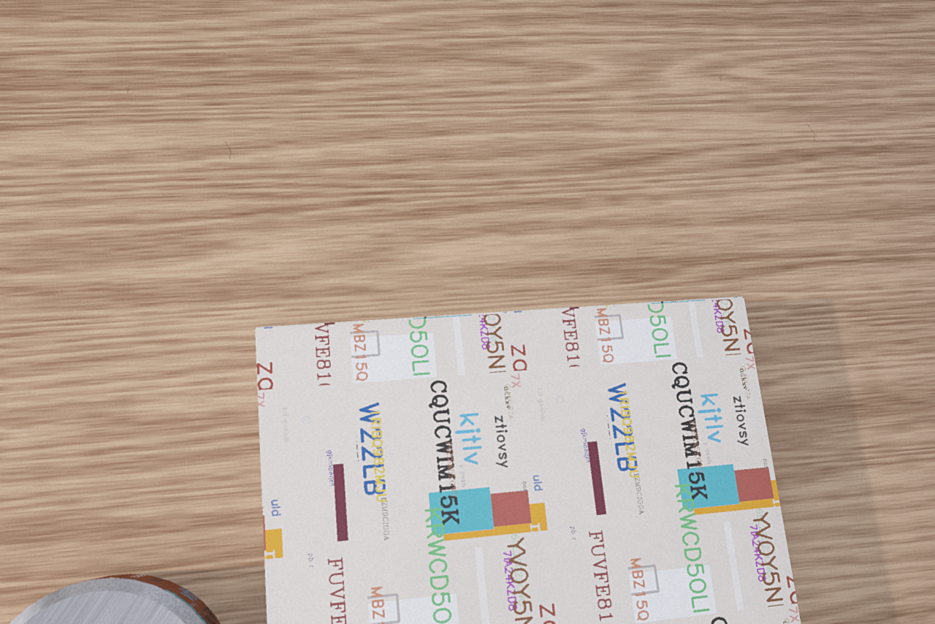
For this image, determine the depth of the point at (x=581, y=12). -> About 16.5 inches.
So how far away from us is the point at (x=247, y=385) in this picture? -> About 14.0 inches.
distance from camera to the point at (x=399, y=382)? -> About 13.3 inches.
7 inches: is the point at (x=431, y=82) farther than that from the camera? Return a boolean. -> True
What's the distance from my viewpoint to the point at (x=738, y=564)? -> About 13.4 inches.
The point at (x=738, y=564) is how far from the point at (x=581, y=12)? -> About 10.3 inches.
